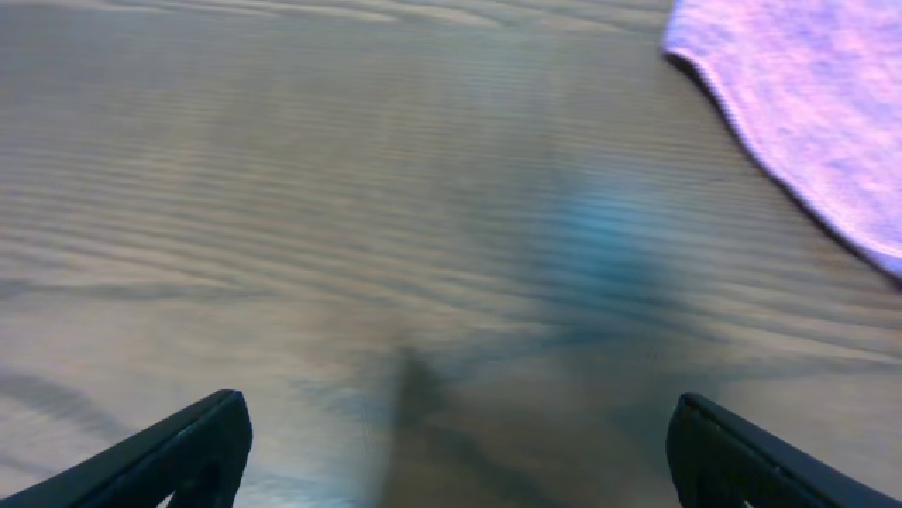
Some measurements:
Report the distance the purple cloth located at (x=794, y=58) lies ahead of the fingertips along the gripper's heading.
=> 19.4 centimeters
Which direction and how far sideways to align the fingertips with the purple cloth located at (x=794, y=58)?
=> right 18.2 centimeters
